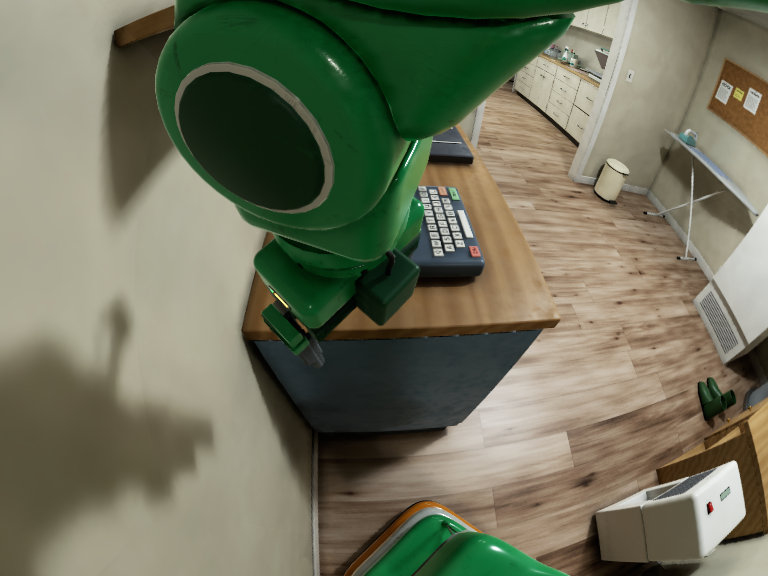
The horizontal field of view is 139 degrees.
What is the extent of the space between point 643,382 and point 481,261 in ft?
5.251

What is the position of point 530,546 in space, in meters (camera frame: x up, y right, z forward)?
(-1.049, 0.594, 0.889)

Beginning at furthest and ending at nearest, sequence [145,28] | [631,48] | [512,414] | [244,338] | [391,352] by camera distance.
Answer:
[631,48] → [512,414] → [391,352] → [244,338] → [145,28]

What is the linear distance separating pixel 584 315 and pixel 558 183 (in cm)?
152.9

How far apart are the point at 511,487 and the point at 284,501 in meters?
0.924

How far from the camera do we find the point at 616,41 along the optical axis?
4.957 feet

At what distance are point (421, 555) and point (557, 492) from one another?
0.725 m

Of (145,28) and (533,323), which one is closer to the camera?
(145,28)

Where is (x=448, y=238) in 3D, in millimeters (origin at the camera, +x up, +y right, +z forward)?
(98, 128, 617)

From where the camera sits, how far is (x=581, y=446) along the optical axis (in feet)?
3.773

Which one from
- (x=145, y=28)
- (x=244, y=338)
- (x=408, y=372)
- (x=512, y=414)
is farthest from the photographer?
(x=512, y=414)

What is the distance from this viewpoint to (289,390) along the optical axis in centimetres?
76.7

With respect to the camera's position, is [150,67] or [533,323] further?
[533,323]

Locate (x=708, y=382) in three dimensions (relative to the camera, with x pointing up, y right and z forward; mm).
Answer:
(-631, 2167, 1253)

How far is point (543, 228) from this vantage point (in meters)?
2.096

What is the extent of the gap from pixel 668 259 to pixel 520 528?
253.4 cm

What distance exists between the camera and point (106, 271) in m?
0.205

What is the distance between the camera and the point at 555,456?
113.4 centimetres

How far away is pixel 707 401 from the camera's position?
113.9cm

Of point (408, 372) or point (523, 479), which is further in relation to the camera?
point (523, 479)

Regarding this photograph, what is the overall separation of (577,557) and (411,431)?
983mm

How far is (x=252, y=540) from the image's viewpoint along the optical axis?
1.390ft

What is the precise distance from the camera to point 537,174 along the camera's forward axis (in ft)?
8.554
